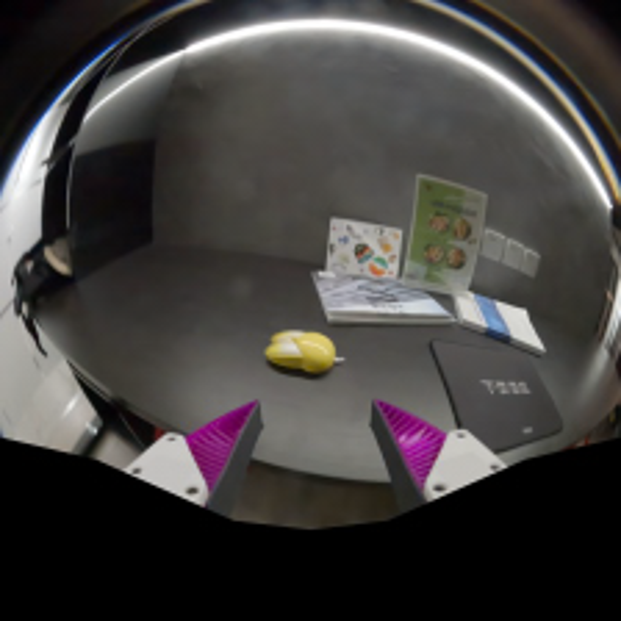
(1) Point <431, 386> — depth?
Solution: 12.6 in.
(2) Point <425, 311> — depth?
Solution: 19.9 in.
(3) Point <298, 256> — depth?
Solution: 29.2 in.
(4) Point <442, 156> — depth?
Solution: 20.3 in.
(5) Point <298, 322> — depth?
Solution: 17.1 in.
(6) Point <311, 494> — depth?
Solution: 29.2 in.
